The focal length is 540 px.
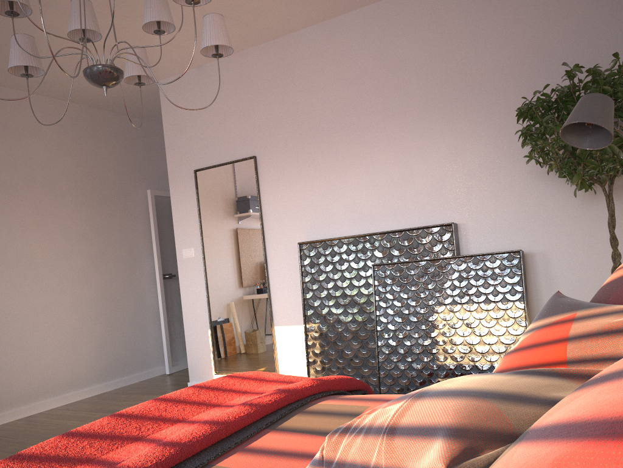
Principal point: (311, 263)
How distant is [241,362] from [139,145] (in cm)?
293

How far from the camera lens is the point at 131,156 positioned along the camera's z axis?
599 centimetres

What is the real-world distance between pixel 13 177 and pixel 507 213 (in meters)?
4.16

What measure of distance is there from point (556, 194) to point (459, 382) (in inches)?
111

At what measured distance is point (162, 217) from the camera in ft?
20.2

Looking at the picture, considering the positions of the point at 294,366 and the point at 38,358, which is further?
the point at 38,358

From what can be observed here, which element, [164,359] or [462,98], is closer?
[462,98]

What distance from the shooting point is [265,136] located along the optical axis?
4486 millimetres

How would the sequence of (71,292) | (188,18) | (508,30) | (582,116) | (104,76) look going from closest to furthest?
(582,116) < (104,76) < (508,30) < (188,18) < (71,292)

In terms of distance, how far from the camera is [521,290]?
3.36 meters

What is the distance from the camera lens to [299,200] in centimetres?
436

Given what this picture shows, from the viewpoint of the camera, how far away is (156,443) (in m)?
1.58

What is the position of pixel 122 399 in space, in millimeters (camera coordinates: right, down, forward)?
(-1746, 1252, 4978)

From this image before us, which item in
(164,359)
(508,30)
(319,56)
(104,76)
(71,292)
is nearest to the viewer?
(104,76)

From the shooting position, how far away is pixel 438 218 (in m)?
3.79

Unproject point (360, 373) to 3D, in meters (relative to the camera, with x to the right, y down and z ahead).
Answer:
(0.36, 0.82, 4.00)

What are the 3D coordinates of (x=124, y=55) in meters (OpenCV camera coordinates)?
(-1.53, -1.70, 4.40)

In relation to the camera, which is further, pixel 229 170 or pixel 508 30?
pixel 229 170

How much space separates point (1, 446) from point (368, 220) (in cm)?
311

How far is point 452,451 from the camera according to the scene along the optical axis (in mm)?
683

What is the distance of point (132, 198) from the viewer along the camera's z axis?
5.95m

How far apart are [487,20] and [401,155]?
1028 millimetres

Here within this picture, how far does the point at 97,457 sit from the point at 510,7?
3.50m
